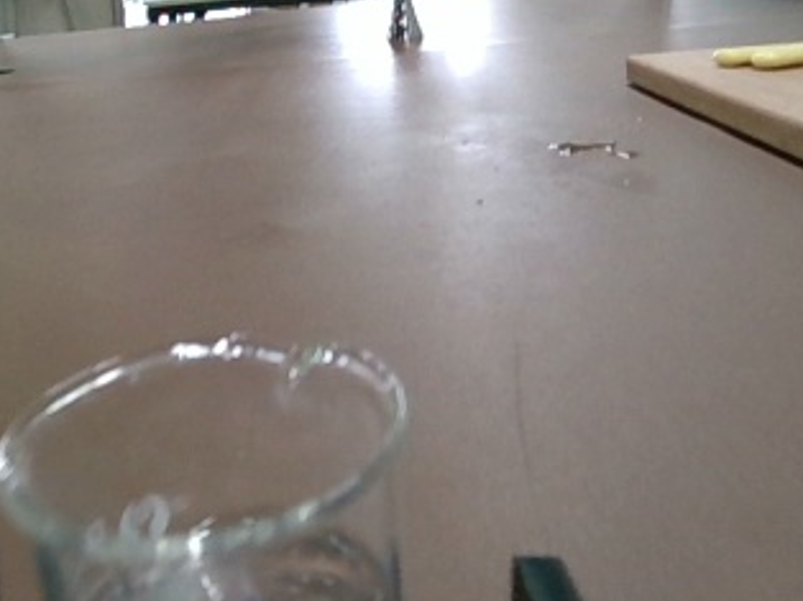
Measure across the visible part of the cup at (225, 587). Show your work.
Actual span ≈ 5.8 cm
Edges: (47, 596), (397, 580)
Span in pixels = √((397 − 47)² + (596 − 580)²) = 350 px
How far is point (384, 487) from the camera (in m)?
0.200
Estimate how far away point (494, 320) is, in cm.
29.3
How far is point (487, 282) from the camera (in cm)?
32.5
